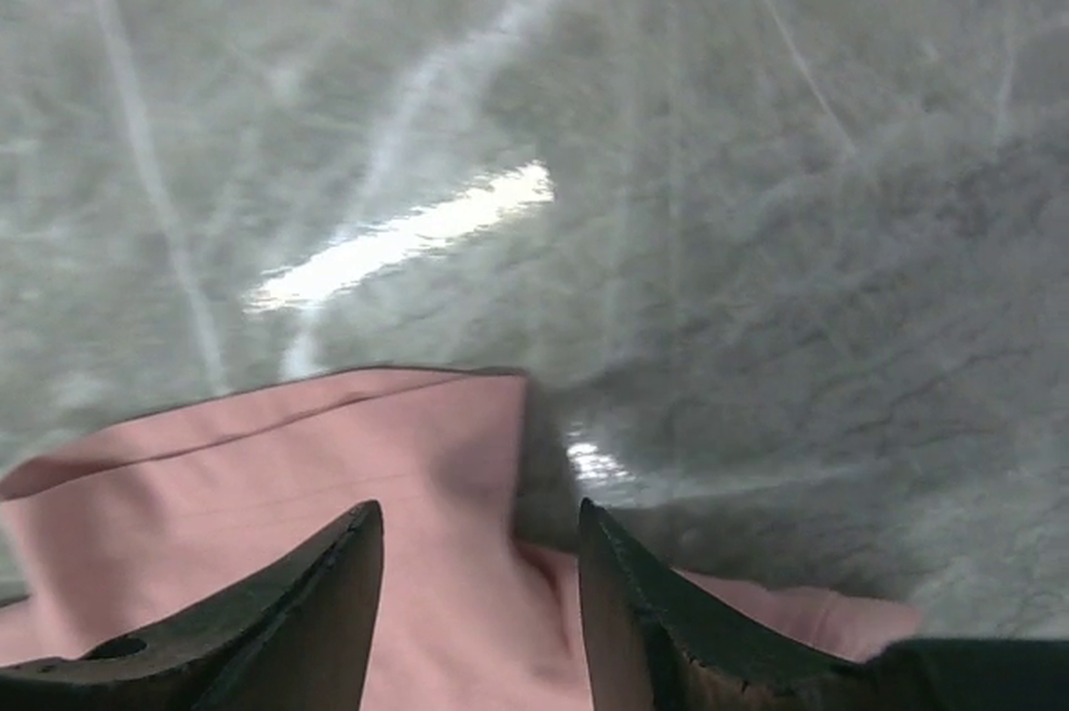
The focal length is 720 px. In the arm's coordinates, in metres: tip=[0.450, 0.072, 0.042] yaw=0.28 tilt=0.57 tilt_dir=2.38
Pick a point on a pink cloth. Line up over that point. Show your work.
Pink cloth: pixel (147, 516)
Going straight down, the gripper lands at: (509, 475)
Gap right in the picture ≈ -0.109 m
Gap up in the picture ≈ -0.027 m
Picture right, in the arm's axes = (cos(yaw), sin(yaw)) = (cos(0.28), sin(0.28)) = (0.961, 0.276)
Picture up, in the arm's axes = (-sin(yaw), cos(yaw)) = (-0.276, 0.961)
Move = gap right × picture right + gap up × picture up = -0.109 × (0.961, 0.276) + (-0.027) × (-0.276, 0.961) = (-0.097, -0.056) m
New position = tip + move = (0.450, 0.072) + (-0.097, -0.056) = (0.353, 0.016) m
Length of the move = √((-0.097)² + (-0.056)²) = 0.112 m
Lined up before moving (within 0.02 m)? 0.112 ≥ 0.02, so no
